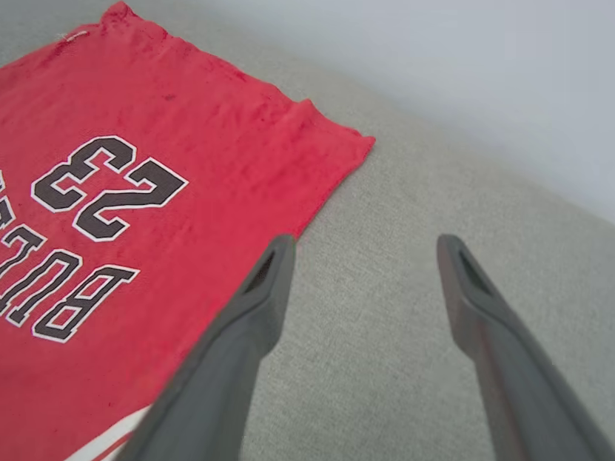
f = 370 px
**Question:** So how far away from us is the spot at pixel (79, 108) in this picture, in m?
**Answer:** The camera is 0.367 metres from the spot at pixel (79, 108).

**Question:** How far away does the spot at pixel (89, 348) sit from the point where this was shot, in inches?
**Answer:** Around 10.6 inches.

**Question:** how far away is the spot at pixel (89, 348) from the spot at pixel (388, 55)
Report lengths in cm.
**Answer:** Around 51.2 centimetres, point to point.

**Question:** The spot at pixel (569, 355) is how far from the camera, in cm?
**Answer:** The spot at pixel (569, 355) sits about 28.7 centimetres away.

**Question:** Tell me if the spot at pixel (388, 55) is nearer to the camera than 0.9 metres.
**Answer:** yep

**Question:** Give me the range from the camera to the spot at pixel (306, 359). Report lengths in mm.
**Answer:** Approximately 271 millimetres.

